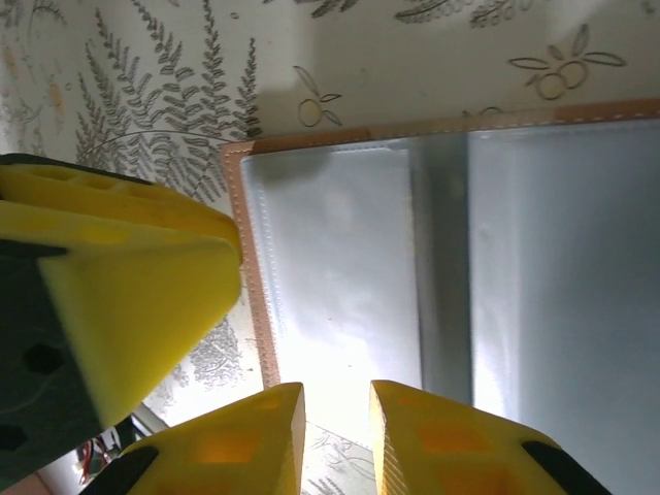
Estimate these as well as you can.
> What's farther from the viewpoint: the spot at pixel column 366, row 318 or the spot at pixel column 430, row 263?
spot at pixel column 366, row 318
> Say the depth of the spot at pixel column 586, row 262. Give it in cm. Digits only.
8.3
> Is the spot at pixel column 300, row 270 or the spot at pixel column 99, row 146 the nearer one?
spot at pixel column 300, row 270
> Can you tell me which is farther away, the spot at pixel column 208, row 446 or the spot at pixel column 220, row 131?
spot at pixel column 220, row 131
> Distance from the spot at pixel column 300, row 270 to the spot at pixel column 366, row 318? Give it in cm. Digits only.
2.8
